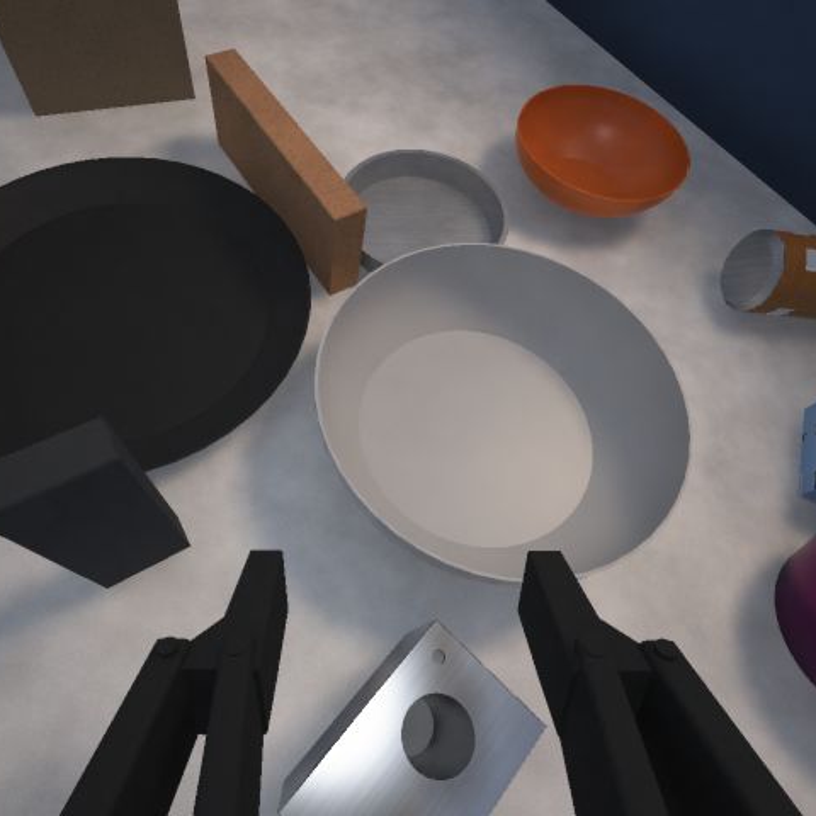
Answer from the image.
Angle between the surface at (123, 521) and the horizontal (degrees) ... 90
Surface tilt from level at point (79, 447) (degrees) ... 0
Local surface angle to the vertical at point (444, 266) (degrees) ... 8
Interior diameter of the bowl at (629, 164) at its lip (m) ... 0.12
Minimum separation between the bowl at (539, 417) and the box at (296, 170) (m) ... 0.03
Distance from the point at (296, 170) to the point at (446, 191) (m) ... 0.14
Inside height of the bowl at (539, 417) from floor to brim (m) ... 0.05
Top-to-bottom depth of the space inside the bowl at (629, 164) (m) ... 0.04
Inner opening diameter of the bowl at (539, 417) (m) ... 0.18
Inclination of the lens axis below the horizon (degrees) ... 61
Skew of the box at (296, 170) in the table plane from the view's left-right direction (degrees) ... 55
